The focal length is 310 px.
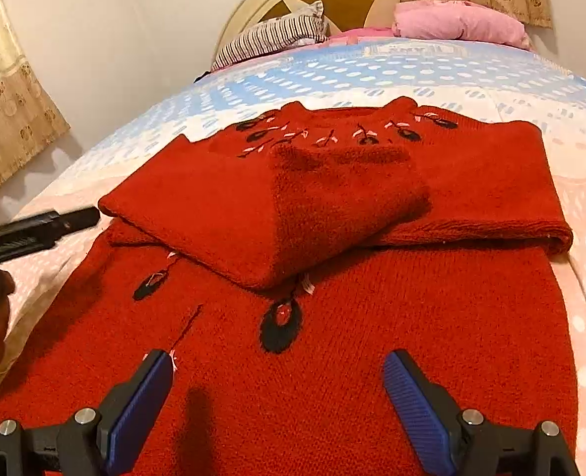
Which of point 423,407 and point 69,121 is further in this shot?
point 69,121

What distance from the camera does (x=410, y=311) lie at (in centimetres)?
12.6

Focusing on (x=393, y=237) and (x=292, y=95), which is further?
(x=292, y=95)

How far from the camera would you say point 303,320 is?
0.137 meters

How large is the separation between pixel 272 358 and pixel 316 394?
2.7cm

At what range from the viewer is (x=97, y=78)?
1.468 meters

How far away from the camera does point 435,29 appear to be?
2.715ft

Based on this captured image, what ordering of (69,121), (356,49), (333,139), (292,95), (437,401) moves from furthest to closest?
(69,121) > (356,49) > (292,95) > (333,139) > (437,401)

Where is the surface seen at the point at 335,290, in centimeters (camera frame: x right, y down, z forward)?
(2.1, 2.5, 14.7)

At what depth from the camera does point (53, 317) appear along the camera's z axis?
191 millimetres

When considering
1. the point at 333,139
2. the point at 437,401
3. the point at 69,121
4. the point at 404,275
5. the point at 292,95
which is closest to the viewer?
the point at 437,401

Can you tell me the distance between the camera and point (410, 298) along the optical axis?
0.434 feet

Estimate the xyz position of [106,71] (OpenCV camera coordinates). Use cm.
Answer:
(-117.4, -112.6, 150.8)

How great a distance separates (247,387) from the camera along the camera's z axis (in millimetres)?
116

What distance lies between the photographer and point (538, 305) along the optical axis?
10.7 cm

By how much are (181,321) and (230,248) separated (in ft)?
0.166

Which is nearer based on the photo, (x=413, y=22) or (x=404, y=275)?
(x=404, y=275)

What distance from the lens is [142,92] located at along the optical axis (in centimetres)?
179.7

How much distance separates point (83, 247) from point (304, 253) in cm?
26.9

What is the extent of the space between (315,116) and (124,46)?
6.815 ft

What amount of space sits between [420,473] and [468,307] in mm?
74

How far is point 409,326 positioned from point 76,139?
198.0cm

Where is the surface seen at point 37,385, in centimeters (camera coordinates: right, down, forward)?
(-17.7, 9.7, 13.8)
